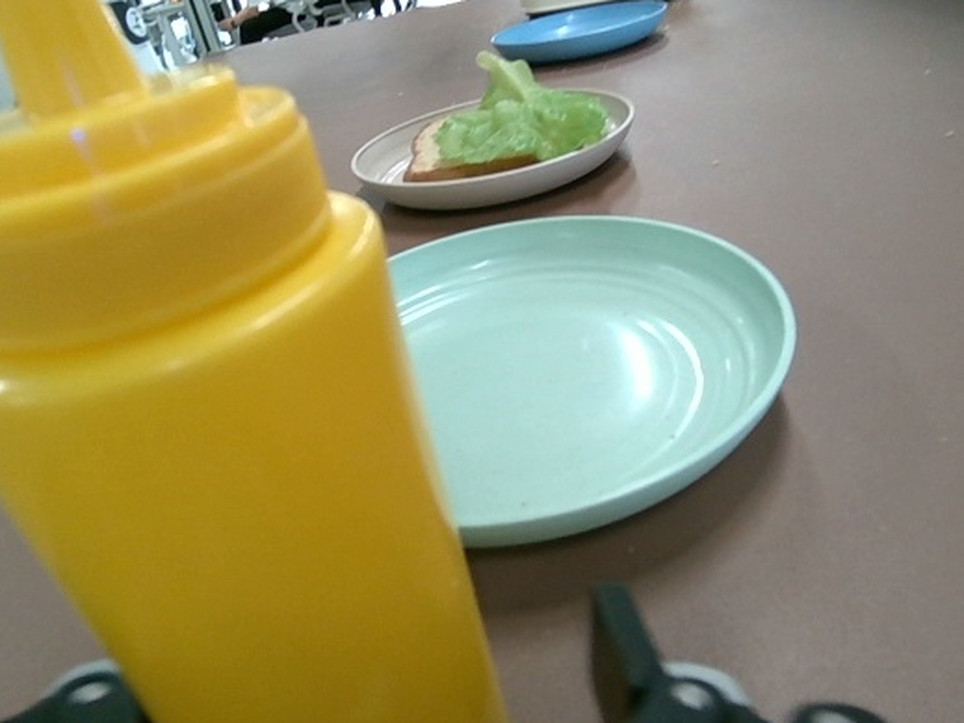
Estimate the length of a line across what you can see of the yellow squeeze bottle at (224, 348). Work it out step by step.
True size ≈ 4.5 cm
Opposite edges: (10, 512), (379, 230)
Apparent size = √((379 - 10)² + (512 - 230)²) = 464 px
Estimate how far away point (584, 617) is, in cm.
18.4
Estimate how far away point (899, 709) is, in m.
0.151
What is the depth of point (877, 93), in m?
0.491
